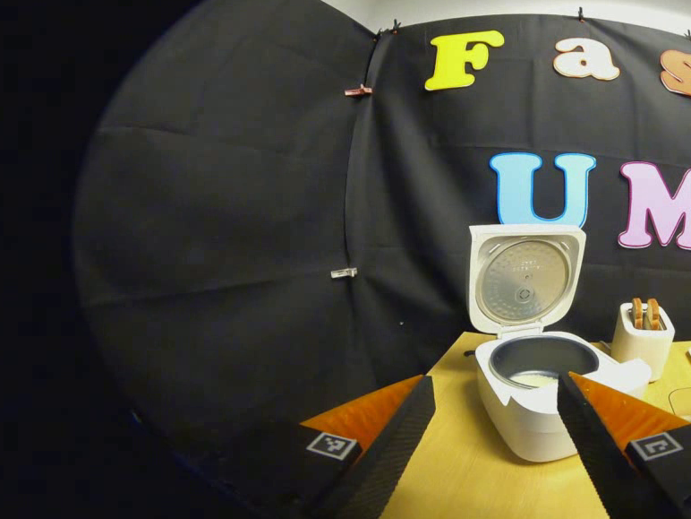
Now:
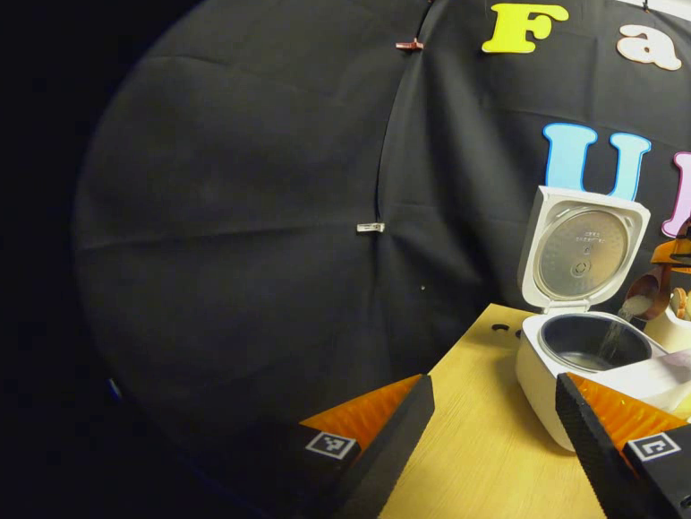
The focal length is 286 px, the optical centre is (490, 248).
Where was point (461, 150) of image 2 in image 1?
[416, 190]
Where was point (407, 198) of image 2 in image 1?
[374, 242]
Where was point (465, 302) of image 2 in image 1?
[440, 332]
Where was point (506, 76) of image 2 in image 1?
[449, 113]
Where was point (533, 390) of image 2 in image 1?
[494, 410]
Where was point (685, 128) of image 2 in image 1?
[629, 137]
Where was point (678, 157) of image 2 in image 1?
[625, 168]
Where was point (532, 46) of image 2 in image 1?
[471, 78]
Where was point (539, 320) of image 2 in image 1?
[490, 346]
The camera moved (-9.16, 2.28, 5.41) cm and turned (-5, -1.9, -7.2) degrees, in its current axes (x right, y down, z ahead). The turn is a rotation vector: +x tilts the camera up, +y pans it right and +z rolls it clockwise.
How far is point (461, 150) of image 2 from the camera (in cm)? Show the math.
Match in image 1: (416, 190)
Lens distortion: too large to triangulate
Depth: about 83.0 cm
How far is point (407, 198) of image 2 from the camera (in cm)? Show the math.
Match in image 1: (374, 242)
Lens distortion: too large to triangulate
Depth: about 89.3 cm
